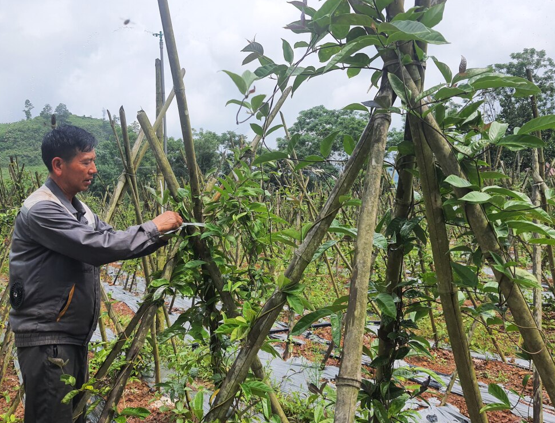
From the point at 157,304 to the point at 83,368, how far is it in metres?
0.59

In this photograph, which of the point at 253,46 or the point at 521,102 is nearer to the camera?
the point at 253,46

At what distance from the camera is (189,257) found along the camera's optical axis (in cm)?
157

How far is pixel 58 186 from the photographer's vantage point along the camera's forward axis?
1766mm

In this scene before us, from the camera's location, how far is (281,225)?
596 cm

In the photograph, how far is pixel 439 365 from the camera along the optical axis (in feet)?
11.1

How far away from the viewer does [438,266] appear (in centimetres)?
90

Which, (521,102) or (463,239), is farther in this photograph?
(521,102)

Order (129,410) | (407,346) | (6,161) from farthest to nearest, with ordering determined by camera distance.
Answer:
(6,161) → (129,410) → (407,346)

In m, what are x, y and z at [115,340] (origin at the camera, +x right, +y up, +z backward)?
(-0.69, -0.55, -1.70)

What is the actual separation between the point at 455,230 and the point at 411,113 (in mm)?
4226

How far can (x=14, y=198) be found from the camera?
5149mm

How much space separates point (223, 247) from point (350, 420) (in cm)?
103

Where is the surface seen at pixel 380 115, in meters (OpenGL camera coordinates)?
(0.23, 0.21, -0.89)

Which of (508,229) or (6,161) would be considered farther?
(6,161)

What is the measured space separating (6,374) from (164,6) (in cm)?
363

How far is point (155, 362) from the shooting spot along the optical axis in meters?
2.52

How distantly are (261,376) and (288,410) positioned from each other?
4.51 feet

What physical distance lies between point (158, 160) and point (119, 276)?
260 inches

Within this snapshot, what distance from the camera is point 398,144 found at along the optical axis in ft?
3.27

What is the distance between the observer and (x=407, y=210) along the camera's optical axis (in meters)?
1.10

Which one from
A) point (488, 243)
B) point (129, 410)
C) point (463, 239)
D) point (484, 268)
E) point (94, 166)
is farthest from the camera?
point (484, 268)

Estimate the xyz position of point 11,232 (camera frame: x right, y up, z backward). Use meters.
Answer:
(-2.19, -0.17, -3.31)
